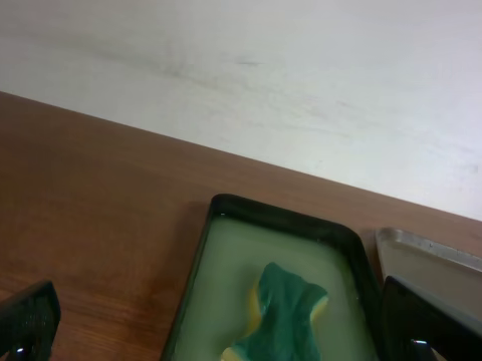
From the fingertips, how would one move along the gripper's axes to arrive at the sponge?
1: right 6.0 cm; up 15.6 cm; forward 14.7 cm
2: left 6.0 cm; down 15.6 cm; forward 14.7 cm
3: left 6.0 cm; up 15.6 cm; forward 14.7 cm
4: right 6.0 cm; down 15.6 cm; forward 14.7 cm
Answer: 4
